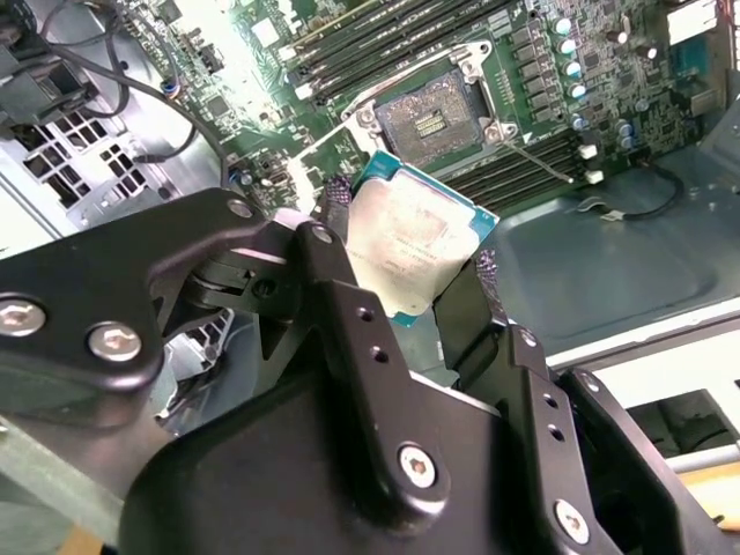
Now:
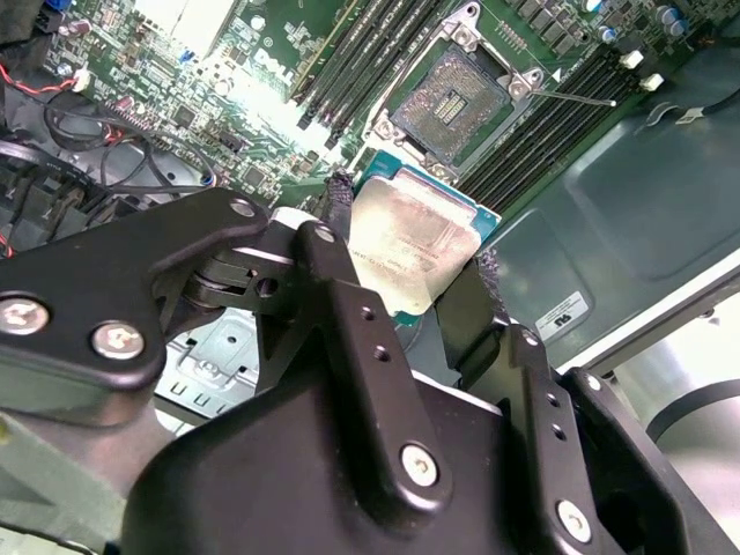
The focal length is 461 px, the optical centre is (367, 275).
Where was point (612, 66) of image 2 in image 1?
[571, 149]
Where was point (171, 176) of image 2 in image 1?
[124, 64]
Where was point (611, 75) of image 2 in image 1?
[567, 157]
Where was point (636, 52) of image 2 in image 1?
[593, 147]
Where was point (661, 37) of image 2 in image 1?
[613, 144]
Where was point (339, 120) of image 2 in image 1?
[326, 89]
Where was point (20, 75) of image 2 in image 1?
out of view
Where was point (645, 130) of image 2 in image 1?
[574, 213]
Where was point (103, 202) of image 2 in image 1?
[42, 58]
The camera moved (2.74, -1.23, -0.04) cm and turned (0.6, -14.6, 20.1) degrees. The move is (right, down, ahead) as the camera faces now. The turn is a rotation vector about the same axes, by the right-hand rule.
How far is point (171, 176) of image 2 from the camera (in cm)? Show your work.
In image 1: (124, 64)
Lens distortion: small
With the camera's turn undone = (124, 64) rotated by (-0.6, 14.6, -20.1) degrees = (209, 158)
Disparity in x = 209 - 171 = 38 px
Pixels from centre = 209 - 367 = -158 px
Depth = (focal length * move right - pixels from centre * move ahead) / disparity = (461 * 2.74 - (-158) * (-0.04)) / 38 = (1263.14 - 6.32) / 38 = 1256.82 / 38 = 33.1 cm
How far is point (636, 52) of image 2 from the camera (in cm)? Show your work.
In image 1: (593, 147)
Lens distortion: small
With the camera's turn undone = (593, 147) rotated by (-0.6, 14.6, -20.1) degrees = (687, 28)
Disparity in x = 687 - 636 = 51 px
Pixels from centre = 687 - 367 = 320 px
Depth = (focal length * move right - pixels from centre * move ahead) / disparity = (461 * 2.74 - 320 * (-0.04)) / 51 = (1263.14 - (-12.8)) / 51 = 1275.94 / 51 = 25.0 cm
